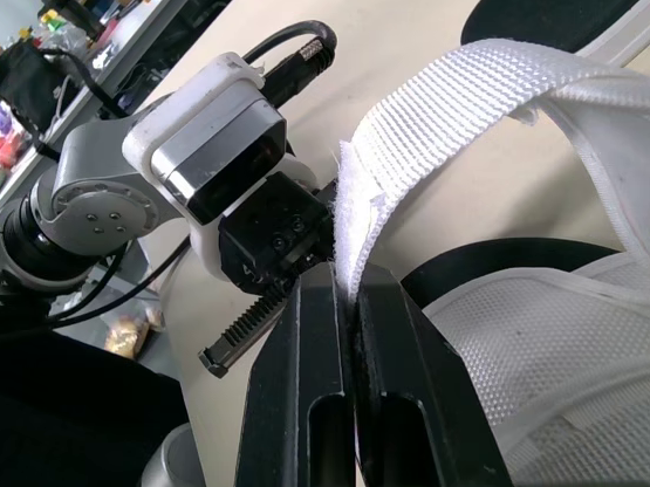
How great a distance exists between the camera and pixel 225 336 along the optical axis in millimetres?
197

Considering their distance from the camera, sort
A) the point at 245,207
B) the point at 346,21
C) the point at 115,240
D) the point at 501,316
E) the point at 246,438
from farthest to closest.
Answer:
the point at 346,21, the point at 115,240, the point at 245,207, the point at 501,316, the point at 246,438

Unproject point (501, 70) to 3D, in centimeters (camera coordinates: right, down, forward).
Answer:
(3.0, -2.9, 7.6)

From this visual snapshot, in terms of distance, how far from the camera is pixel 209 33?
1.980 feet

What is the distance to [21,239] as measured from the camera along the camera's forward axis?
25.6cm

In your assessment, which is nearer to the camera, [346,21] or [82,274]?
[82,274]

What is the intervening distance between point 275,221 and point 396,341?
4.36 inches

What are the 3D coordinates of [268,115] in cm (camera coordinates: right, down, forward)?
(-1.8, -4.0, 14.2)

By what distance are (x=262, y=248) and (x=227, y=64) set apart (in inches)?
2.58

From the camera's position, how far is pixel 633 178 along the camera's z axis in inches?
3.98

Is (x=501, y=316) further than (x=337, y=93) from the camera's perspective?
No

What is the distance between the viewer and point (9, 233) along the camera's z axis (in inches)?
10.24

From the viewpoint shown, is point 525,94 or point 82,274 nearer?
point 525,94

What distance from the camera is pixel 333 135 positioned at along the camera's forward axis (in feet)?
0.990

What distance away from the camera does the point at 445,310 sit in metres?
0.145

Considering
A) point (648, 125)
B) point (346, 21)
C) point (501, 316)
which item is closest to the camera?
point (648, 125)

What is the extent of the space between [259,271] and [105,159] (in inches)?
4.55

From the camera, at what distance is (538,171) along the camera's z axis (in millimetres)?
197

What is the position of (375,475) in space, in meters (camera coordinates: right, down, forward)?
(0.007, 0.033, 0.065)

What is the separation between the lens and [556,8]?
20.5 centimetres

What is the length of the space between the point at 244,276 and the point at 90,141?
0.121 meters

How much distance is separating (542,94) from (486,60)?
0.013m

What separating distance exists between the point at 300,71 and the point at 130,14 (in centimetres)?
136.7
